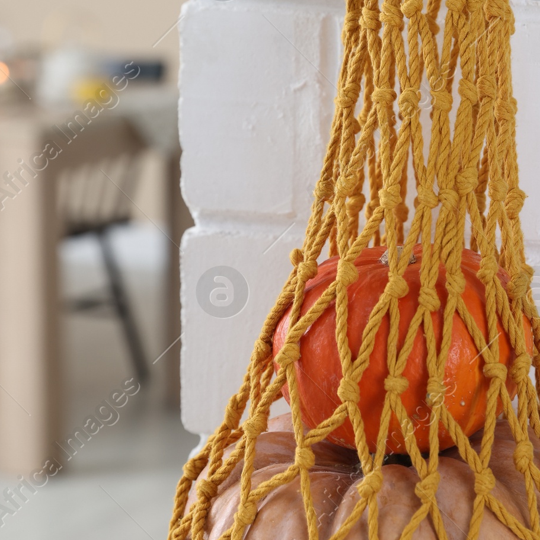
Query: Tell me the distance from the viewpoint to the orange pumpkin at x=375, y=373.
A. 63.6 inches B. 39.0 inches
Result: B
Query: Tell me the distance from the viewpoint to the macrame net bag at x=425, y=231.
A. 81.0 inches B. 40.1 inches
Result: B
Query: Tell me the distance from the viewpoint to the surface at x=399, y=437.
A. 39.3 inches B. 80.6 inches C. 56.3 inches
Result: A
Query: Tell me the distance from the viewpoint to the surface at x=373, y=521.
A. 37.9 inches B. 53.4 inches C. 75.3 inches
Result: A
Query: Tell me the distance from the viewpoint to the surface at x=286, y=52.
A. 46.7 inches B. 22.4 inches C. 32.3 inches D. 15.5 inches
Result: A
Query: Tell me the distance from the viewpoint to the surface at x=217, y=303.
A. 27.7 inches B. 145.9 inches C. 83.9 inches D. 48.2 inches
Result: D
